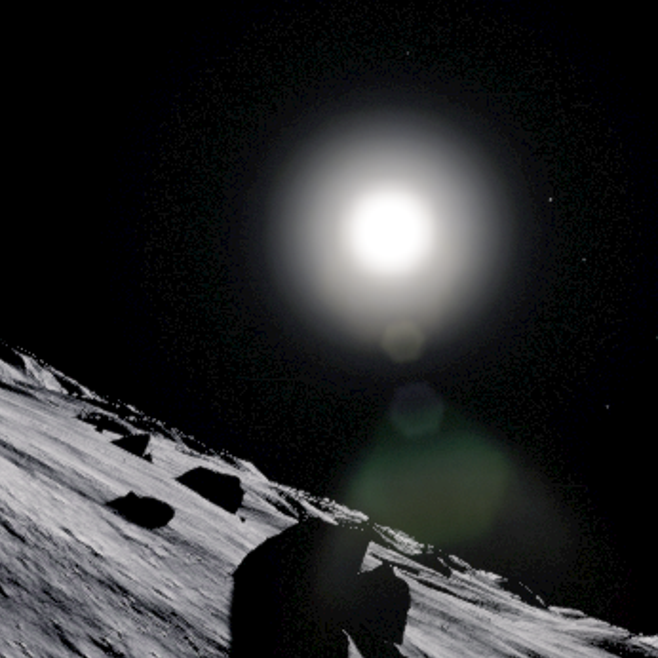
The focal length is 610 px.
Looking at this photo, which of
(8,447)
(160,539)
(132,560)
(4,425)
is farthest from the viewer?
(4,425)

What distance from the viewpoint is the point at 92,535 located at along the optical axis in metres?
27.9

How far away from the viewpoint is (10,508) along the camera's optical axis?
80.1 feet

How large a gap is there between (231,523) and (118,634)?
173ft

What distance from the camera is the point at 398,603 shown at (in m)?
48.4

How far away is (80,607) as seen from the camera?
62.3 feet

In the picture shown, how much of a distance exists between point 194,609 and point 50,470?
54.3 ft

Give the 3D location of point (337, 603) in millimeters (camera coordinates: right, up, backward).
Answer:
(711, -17482, -37376)

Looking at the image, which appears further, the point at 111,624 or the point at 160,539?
the point at 160,539

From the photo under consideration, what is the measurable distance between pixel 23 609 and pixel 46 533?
766 centimetres

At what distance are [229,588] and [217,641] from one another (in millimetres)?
9393

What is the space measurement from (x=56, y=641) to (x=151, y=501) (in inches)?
1023

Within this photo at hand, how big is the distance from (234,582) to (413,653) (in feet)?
143

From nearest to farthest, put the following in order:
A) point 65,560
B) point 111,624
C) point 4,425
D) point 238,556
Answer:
point 111,624 → point 65,560 → point 238,556 → point 4,425

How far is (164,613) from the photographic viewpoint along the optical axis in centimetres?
2311

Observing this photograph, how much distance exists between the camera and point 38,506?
89.5 ft

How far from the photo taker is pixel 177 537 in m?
39.3

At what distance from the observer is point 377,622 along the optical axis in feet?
156

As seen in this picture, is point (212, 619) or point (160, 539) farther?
point (160, 539)

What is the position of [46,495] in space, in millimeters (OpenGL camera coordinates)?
(-12944, -8011, -30040)

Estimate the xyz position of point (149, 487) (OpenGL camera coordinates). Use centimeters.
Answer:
(-1640, -1530, -5898)

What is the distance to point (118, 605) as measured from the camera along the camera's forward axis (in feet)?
69.0

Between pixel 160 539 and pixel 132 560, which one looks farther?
pixel 160 539
